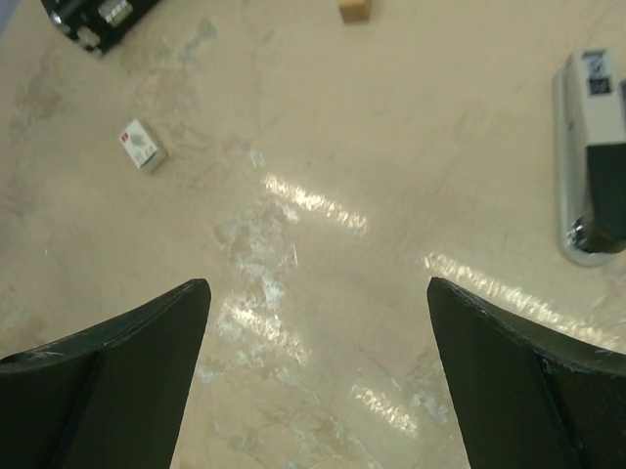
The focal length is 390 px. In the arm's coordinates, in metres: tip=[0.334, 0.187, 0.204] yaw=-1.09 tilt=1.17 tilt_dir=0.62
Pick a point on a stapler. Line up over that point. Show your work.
Stapler: pixel (594, 156)
Going straight down, the gripper lands at: (388, 318)
Offset right in the picture ≈ 0.142 m
Offset up in the picture ≈ 0.092 m
Picture right, in the arm's axes = (cos(yaw), sin(yaw)) = (cos(-1.09), sin(-1.09)) = (0.462, -0.887)
Picture up, in the arm's axes = (-sin(yaw), cos(yaw)) = (0.887, 0.462)
Move = offset right × picture right + offset up × picture up = 0.142 × (0.462, -0.887) + 0.092 × (0.887, 0.462) = (0.147, -0.083) m
Target = tip + move = (0.334, 0.187) + (0.147, -0.083) = (0.481, 0.104) m
Length of the move = √(0.147² + (-0.083)²) = 0.169 m
Lined up to begin with (within 0.02 m)? 0.169 ≥ 0.02, so no
